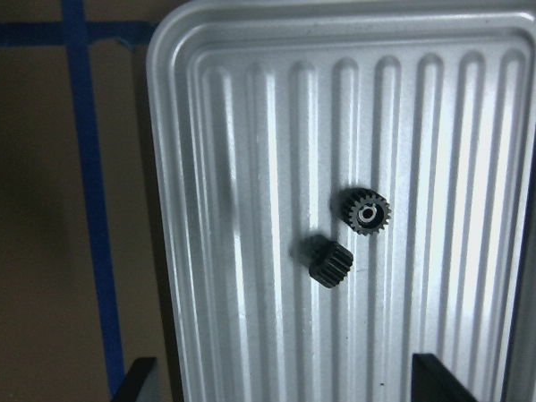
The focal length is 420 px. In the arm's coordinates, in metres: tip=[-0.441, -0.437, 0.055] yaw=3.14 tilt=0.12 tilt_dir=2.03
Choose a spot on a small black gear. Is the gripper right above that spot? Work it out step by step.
Small black gear: at (363, 209)
Spot straight below the gripper: (267, 296)
Gap right in the image ≈ 0.048 m
Gap up in the image ≈ 0.047 m
Image right, in the arm's axes = (cos(yaw), sin(yaw)) = (cos(3.14), sin(3.14)) = (-1.000, 0.002)
Image up, in the arm's axes = (-sin(yaw), cos(yaw)) = (-0.002, -1.000)
Move = gap right × image right + gap up × image up = 0.048 × (-1.000, 0.002) + 0.047 × (-0.002, -1.000) = (-0.048, -0.047) m
Target = tip + move = (-0.441, -0.437) + (-0.048, -0.047) = (-0.489, -0.484) m
Distance to move = √((-0.048)² + (-0.047)²) = 0.067 m
Lined up (within 0.02 m)? 0.067 ≥ 0.02, so no
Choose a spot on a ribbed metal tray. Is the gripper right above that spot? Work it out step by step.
Ribbed metal tray: at (288, 103)
Spot straight below the gripper: (267, 296)
Gap right in the image ≈ 0.011 m
Gap up in the image ≈ 0.099 m
Image right, in the arm's axes = (cos(yaw), sin(yaw)) = (cos(3.14), sin(3.14)) = (-1.000, 0.002)
Image up, in the arm's axes = (-sin(yaw), cos(yaw)) = (-0.002, -1.000)
Move = gap right × image right + gap up × image up = 0.011 × (-1.000, 0.002) + 0.099 × (-0.002, -1.000) = (-0.011, -0.099) m
Target = tip + move = (-0.441, -0.437) + (-0.011, -0.099) = (-0.452, -0.536) m
Distance to move = √((-0.011)² + (-0.099)²) = 0.100 m
Lined up (within 0.02 m)? 0.100 ≥ 0.02, so no
